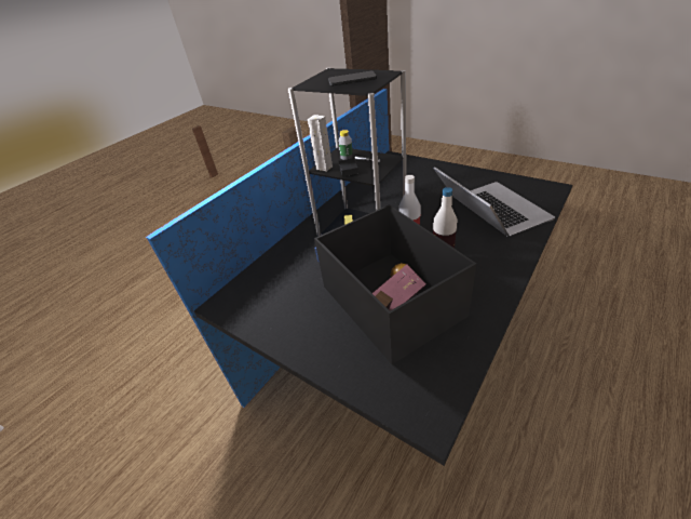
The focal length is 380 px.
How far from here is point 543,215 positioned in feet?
4.962

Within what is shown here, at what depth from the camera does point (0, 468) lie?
1.664 m

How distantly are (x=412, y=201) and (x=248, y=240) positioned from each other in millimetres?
636

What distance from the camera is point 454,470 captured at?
145.8 cm

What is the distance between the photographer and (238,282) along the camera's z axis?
142.7 cm

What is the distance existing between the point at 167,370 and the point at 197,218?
1109 millimetres

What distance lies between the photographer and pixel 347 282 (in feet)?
3.675

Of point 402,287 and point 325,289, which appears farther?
point 325,289

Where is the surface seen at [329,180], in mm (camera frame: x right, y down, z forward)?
(-73, -371, 1769)

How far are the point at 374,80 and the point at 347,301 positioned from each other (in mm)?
691

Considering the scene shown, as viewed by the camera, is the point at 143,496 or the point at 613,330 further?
the point at 613,330

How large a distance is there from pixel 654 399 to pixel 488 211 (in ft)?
3.624

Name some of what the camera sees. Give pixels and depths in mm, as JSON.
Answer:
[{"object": "laptop", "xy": [503, 202], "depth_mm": 1611}, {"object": "phone", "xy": [352, 78], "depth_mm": 1187}, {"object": "box", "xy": [320, 142], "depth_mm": 1313}]

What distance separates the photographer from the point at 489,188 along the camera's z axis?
1706 millimetres

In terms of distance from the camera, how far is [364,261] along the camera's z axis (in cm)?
139.1

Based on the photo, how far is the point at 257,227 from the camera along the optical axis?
1473 millimetres

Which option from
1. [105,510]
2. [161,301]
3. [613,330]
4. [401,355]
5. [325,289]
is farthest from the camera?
[161,301]

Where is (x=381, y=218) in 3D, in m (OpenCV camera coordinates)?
(0.127, -0.142, 1.325)
